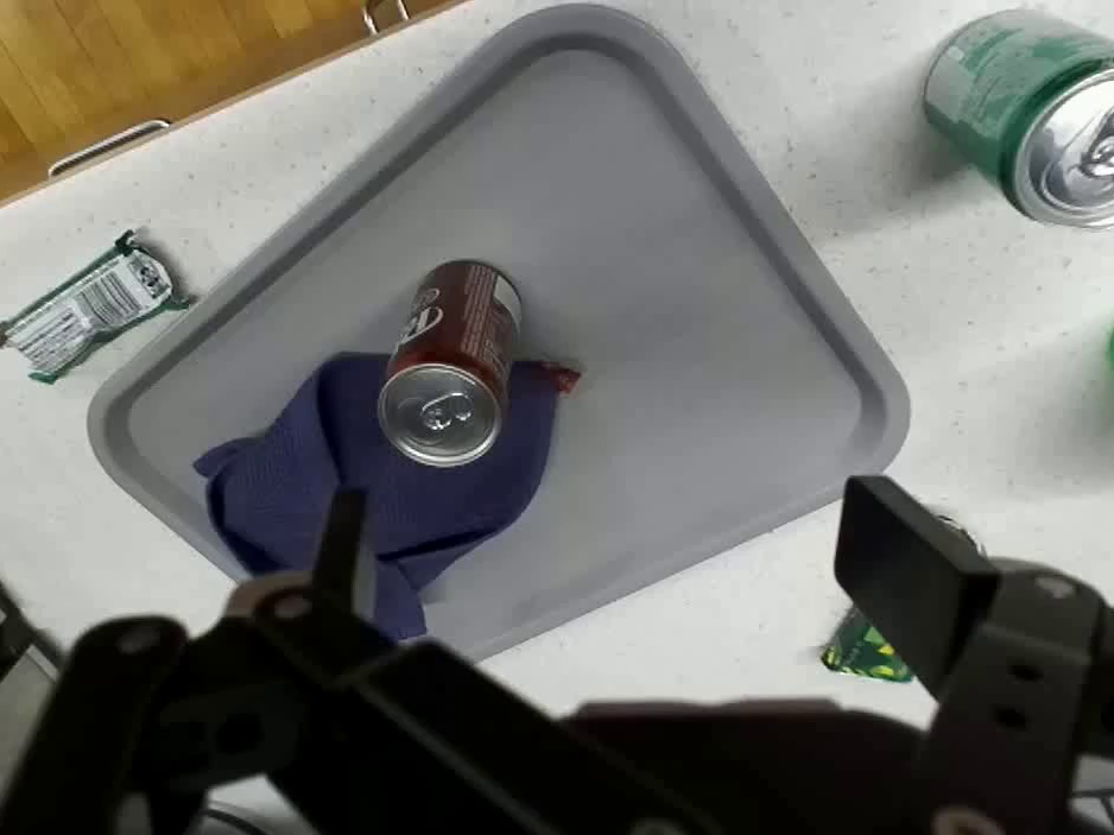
The real-world width of the red can is close to 52 millimetres.
Measured from the camera, the tray is 450 millimetres away.
Measured in 3D, the distance from the red can seen at (455, 355) to the tray seen at (685, 331) is 148 millimetres.
